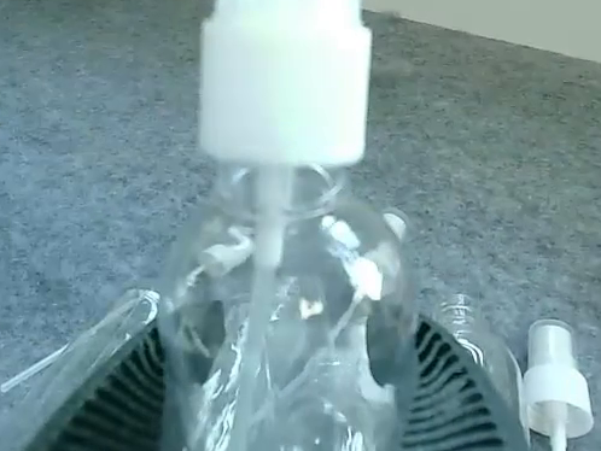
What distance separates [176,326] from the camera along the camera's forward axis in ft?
0.31

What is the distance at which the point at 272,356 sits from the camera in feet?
0.29

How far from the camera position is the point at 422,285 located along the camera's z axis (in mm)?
255

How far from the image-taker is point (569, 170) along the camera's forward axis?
12.39 inches

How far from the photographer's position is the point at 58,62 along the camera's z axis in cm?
42.4

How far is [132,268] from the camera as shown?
26.6 cm

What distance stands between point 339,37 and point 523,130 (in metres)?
0.30

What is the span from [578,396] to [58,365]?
20.0cm

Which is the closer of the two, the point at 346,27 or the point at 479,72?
the point at 346,27

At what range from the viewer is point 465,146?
13.12 inches

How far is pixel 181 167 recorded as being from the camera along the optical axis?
32.4 cm

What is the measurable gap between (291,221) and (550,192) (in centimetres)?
25.7

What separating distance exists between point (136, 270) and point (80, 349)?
4.8 centimetres

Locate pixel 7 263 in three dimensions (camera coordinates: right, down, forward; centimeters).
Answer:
(-14.5, 1.9, 27.0)

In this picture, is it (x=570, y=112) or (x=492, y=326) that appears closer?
(x=492, y=326)

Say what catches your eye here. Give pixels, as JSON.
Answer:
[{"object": "upright clear bottle", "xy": [297, 300]}]

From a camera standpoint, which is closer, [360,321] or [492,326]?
[360,321]

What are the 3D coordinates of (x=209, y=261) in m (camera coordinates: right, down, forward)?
(-0.015, 0.006, 0.090)
